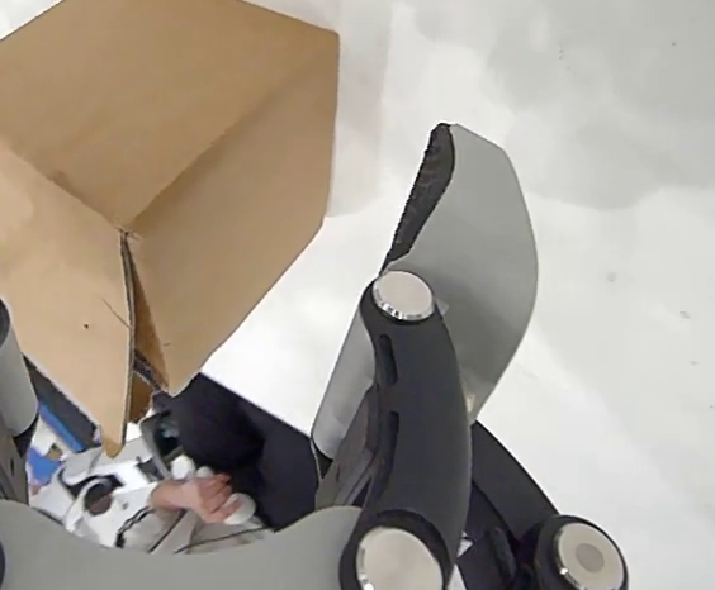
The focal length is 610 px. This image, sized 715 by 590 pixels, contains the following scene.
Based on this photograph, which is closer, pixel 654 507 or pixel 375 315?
pixel 375 315

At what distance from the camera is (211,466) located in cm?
121.9

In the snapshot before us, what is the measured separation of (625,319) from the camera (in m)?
0.179

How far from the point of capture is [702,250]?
0.485ft

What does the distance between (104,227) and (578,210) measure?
0.111 m

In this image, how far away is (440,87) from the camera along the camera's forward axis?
148 millimetres

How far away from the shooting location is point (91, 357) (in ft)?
0.505

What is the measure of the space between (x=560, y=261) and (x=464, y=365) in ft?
0.306

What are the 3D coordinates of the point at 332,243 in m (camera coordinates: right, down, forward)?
(-0.012, -0.018, 0.234)

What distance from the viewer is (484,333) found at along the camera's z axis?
9.3 cm

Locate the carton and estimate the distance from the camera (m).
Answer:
[156,113], 0.128 m

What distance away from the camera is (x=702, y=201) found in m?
0.138

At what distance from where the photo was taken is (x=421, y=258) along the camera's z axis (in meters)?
0.093

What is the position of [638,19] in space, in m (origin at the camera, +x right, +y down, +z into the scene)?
(0.051, -0.049, 0.112)

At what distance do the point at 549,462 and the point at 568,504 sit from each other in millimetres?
29

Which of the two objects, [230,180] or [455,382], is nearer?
[455,382]

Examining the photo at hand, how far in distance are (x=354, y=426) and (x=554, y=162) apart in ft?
0.297

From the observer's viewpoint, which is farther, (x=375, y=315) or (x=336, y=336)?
(x=336, y=336)
